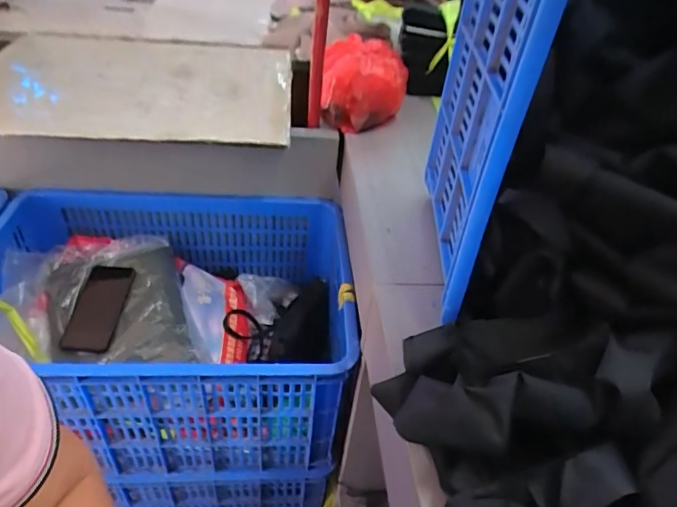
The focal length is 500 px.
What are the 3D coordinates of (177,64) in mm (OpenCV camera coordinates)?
(-318, -374, 982)

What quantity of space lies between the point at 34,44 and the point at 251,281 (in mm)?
707

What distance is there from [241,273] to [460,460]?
701 mm

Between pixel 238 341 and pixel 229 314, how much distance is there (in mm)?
53

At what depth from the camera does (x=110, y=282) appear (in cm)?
112.3

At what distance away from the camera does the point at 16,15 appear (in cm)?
115.8

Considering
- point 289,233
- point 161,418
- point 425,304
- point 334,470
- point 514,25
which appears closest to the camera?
point 514,25

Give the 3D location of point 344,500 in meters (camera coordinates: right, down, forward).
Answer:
(0.012, 0.462, 0.930)

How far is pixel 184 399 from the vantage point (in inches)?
28.46

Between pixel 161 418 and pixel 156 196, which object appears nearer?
pixel 161 418

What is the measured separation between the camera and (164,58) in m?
1.008

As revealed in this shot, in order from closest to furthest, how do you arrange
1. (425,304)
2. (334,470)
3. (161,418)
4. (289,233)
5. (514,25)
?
(514,25), (425,304), (161,418), (334,470), (289,233)

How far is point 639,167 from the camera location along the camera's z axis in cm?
38.3

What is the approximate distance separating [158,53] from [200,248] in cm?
41.3

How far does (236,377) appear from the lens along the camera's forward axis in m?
0.669

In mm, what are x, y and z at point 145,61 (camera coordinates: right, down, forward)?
(-389, -388, 1005)

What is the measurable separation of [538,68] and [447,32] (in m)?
0.750

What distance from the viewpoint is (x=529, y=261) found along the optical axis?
45.5 centimetres

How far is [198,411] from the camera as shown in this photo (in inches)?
29.03

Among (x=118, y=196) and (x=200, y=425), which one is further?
(x=118, y=196)

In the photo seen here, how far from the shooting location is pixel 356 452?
0.856 meters

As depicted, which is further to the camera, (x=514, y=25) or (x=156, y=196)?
(x=156, y=196)

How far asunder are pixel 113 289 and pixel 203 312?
32.5cm
